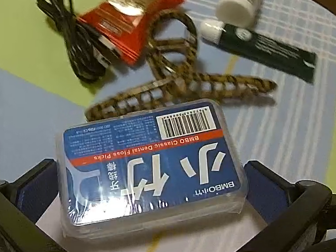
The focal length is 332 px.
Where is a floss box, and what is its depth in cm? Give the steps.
Position in the image: (147, 164)
Edge pixels: (58, 186), (235, 153)
Size in the image = √((235 - 58)² + (186 - 153)²) = 180 px
True size ≈ 7.2 cm
Depth = focal length · true size / size in the image = 332 · 7.2 / 180 = 13.3 cm
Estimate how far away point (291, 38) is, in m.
0.226
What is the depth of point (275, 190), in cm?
10.5
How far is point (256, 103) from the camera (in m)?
0.196
